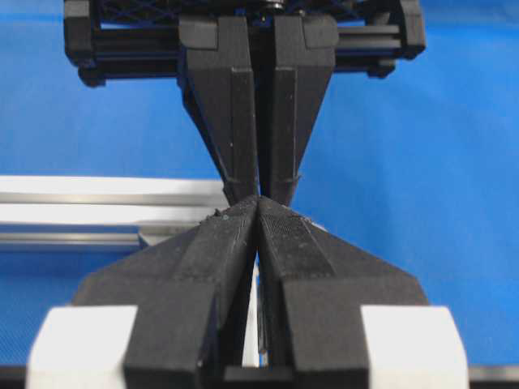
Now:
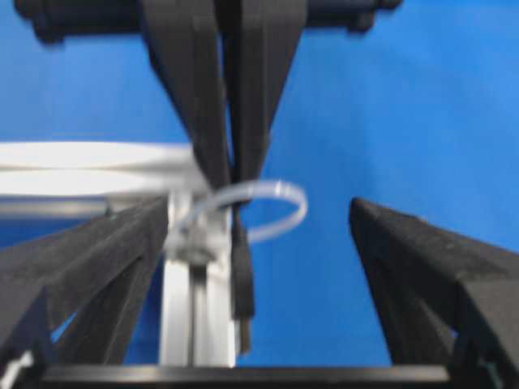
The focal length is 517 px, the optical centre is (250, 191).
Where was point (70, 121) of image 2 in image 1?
[99, 154]
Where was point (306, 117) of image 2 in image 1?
[326, 154]
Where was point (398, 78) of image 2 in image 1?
[415, 117]
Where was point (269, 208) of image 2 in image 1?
hidden
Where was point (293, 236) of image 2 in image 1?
hidden
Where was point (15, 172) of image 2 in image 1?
[50, 204]
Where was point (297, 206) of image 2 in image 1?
hidden
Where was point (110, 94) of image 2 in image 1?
[138, 128]
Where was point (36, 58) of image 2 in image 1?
[67, 92]
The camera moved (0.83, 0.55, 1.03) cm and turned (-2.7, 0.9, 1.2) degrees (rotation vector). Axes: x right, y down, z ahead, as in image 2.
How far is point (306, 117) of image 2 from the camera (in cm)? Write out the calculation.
In image 1: (326, 154)
Lens distortion: small
Corrected for the turn = (326, 154) rotated by (2.7, -0.9, -1.2) degrees = (317, 128)
Shift in x = 317 − 306 = 11 px
Pixels from centre = 317 − 250 = 67 px
Depth = (focal length × move right − pixels from centre × move ahead) / shift = (517 × 0.83 − 67 × 1.03) / 11 = (429.11 − 69.01) / 11 = 360.1 / 11 = 32.7 cm
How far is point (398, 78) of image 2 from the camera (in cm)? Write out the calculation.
In image 1: (415, 117)
Lens distortion: small
Corrected for the turn = (415, 117) rotated by (2.7, -0.9, -1.2) degrees = (406, 89)
Shift in y = 89 − 78 = 11 px
Pixels from centre = 89 − 191 = -102 px
Depth = (focal length × move down − pixels from centre × move ahead) / shift = (517 × 0.55 − (-102) × 1.03) / 11 = (284.35 − (-105.06)) / 11 = 389.41 / 11 = 35.4 cm
